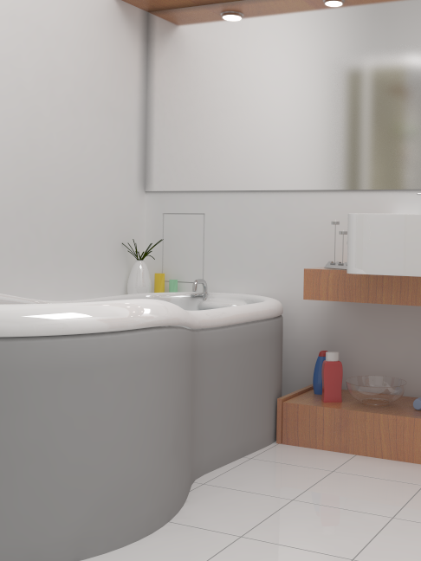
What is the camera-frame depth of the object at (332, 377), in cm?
311.9
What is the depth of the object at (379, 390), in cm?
309.4
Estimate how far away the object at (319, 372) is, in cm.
326.0
